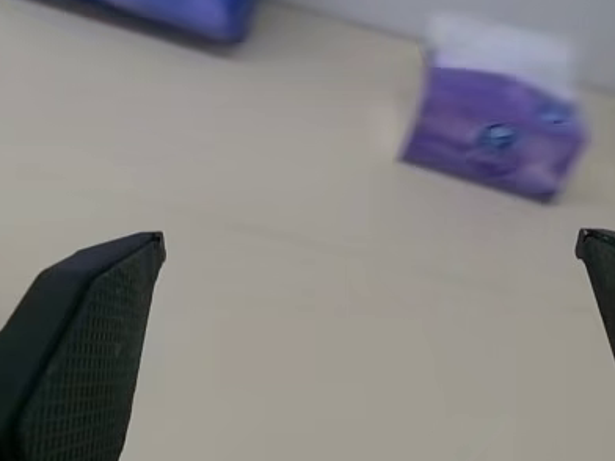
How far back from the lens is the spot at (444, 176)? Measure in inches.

17.9 inches

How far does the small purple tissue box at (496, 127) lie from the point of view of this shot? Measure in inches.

16.7 inches

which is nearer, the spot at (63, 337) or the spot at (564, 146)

the spot at (63, 337)

